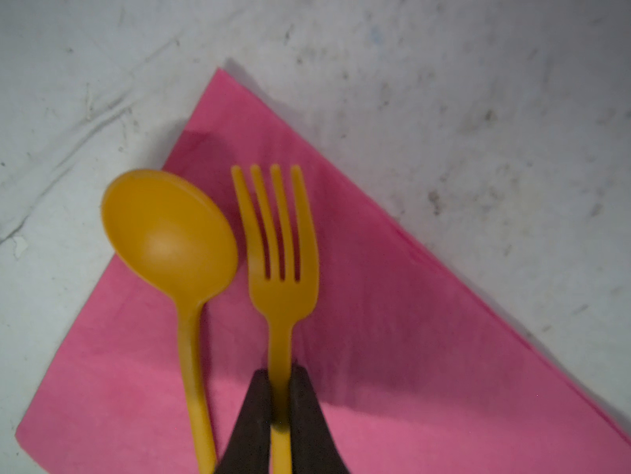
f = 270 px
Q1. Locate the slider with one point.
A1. I can't spot any slider.

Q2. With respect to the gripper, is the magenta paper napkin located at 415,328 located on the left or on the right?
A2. right

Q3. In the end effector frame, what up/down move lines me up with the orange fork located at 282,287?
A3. up by 36 mm

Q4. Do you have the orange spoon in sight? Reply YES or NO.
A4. YES

